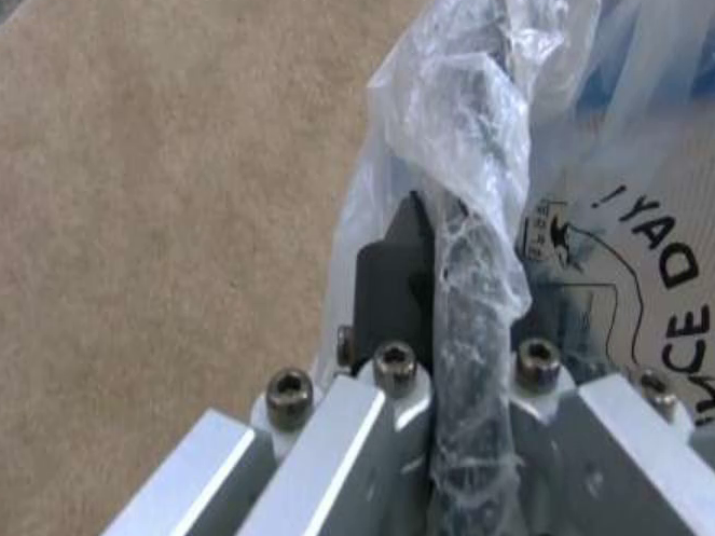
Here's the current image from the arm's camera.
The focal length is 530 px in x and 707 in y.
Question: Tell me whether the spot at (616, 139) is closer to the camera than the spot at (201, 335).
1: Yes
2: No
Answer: 1

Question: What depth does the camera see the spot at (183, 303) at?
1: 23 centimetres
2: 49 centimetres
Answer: 2

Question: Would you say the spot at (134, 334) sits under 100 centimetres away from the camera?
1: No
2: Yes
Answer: 2

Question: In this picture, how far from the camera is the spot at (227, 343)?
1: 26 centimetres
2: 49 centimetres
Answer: 2

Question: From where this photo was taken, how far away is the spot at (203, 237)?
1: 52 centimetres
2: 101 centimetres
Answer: 1

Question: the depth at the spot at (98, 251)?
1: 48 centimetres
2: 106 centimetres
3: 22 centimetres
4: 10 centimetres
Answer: 1

